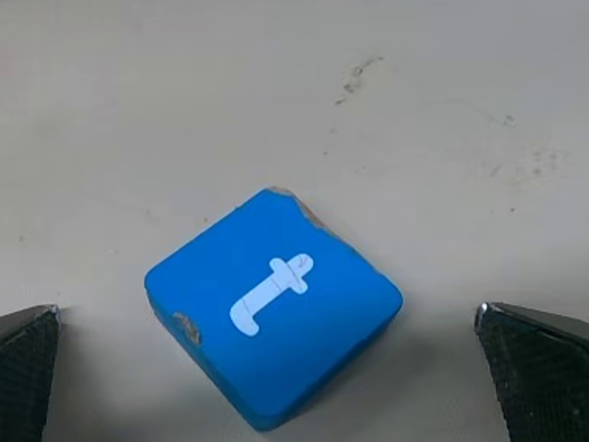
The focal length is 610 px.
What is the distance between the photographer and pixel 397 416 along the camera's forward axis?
9.8 centimetres

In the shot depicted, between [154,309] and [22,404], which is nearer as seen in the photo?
[22,404]

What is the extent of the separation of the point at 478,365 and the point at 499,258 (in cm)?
2.2

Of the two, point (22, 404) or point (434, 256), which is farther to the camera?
point (434, 256)

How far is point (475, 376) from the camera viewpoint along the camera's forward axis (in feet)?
0.34

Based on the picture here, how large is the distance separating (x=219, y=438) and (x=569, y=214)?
0.08 meters

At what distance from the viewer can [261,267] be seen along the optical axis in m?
0.10

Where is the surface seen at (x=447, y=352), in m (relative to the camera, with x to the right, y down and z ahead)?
(0.025, 0.022, 0.105)

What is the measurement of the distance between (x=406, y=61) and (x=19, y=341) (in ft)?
0.34

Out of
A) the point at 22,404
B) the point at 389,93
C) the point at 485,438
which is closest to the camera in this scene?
the point at 22,404

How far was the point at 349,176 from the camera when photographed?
12.4 centimetres

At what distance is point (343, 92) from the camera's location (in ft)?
0.45

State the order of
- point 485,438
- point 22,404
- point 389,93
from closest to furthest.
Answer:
point 22,404 < point 485,438 < point 389,93

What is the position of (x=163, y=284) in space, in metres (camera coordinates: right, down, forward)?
(-0.021, 0.010, 0.097)

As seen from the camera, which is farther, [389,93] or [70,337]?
[389,93]

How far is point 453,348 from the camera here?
105 millimetres

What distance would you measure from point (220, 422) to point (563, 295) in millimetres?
64

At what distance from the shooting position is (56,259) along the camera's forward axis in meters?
0.11

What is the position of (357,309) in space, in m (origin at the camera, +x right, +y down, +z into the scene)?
(0.010, 0.014, 0.097)

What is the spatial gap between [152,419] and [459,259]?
0.202ft

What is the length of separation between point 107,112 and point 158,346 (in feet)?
0.18

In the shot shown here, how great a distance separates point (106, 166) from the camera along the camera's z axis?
0.12m

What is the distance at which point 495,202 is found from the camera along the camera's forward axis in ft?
0.41
